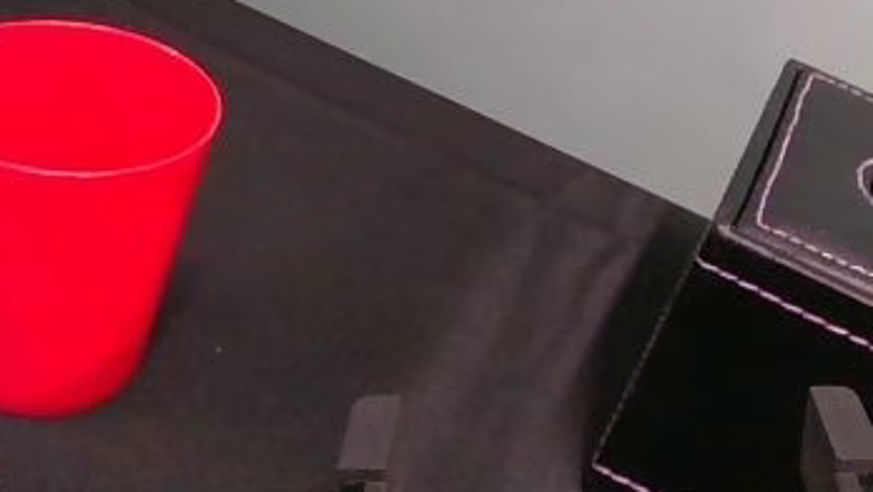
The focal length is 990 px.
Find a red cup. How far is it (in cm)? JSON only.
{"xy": [63, 209], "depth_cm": 20.0}
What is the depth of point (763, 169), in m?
0.258
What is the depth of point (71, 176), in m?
0.195
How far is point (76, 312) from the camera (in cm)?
22.0
